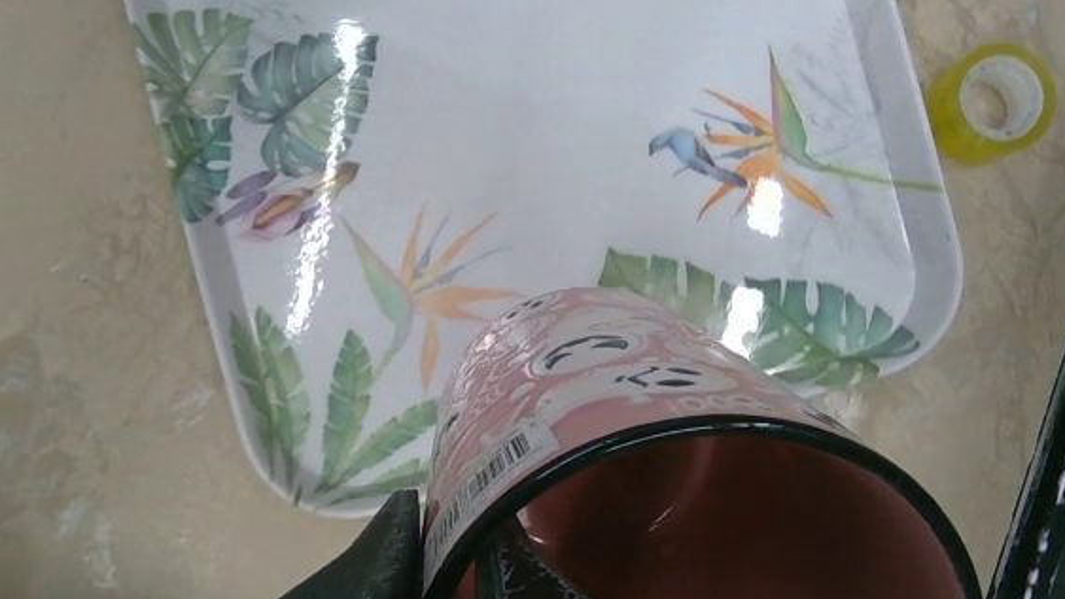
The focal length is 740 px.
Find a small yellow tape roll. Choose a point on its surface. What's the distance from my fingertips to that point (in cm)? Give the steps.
Where the fingertips would meet: pixel (451, 508), depth ≈ 14.8 cm
Small yellow tape roll: pixel (994, 104), depth ≈ 32.1 cm
Forward = object depth - fingertip depth = 32.1 - 14.8 = 17.3 cm
Right of the fingertips ≈ 23.0 cm
Down from the fingertips ≈ -14.8 cm
Straight-line distance = √(forward² + right² + down²) = √(17.3² + 23.0² + (-14.8)²) = 32.4 cm
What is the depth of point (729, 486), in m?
0.180
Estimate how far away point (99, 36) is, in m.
0.316
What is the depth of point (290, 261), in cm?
31.1
